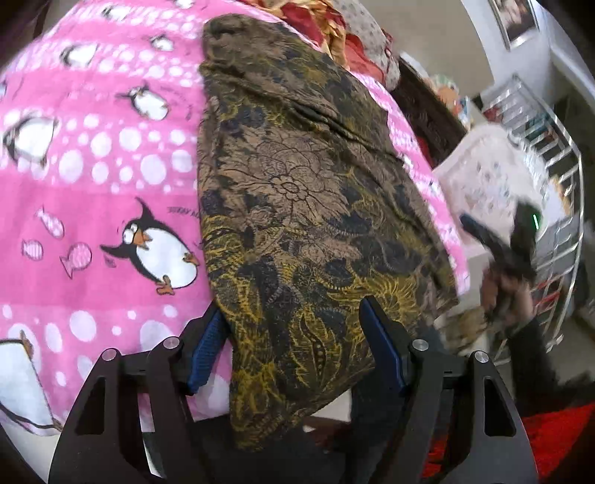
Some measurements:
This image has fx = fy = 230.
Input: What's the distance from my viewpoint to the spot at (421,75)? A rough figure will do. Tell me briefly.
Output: Maybe 112 cm.
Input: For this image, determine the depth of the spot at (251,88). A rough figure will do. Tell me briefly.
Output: Roughly 22 cm from the viewpoint.
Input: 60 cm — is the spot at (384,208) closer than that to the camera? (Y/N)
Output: Y
